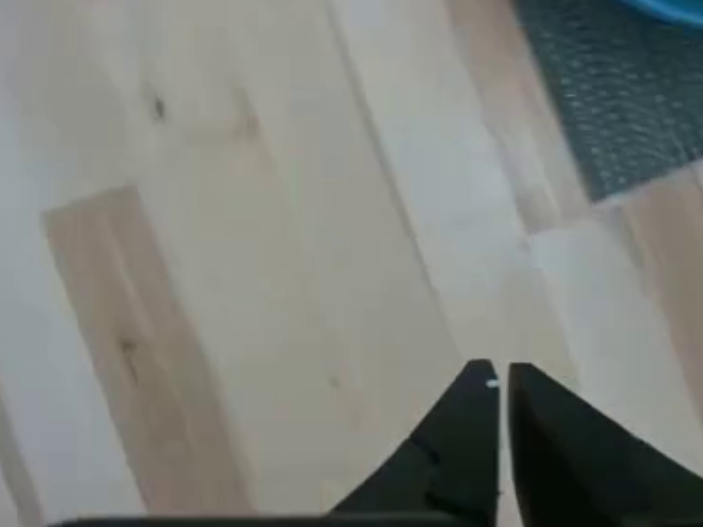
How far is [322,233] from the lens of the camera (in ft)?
0.82

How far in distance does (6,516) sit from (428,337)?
0.17 m

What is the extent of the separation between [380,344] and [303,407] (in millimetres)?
39

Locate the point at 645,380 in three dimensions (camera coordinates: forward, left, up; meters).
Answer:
(0.240, -0.122, -0.049)

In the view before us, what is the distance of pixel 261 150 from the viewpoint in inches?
10.00

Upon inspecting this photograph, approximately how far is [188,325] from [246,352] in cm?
2.5

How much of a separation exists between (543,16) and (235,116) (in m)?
0.13

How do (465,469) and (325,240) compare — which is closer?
(465,469)

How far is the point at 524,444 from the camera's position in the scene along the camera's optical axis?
8.7cm

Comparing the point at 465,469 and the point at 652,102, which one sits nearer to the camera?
the point at 465,469

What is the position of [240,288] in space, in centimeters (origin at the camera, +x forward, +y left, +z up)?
(25.1, 4.2, -1.0)

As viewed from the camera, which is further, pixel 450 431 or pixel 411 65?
pixel 411 65

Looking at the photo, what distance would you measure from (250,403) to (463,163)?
128 mm

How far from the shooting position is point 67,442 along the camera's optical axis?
251 mm

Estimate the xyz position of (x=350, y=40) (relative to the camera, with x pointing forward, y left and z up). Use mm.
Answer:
(255, 0, 91)

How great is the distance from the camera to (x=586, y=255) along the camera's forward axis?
0.24 meters

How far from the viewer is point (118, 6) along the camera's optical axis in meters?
0.26

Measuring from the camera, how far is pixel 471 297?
246mm

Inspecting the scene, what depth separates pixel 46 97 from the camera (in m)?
0.26

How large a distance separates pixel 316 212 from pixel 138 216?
0.225 ft

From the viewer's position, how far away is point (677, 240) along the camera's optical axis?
0.798 ft
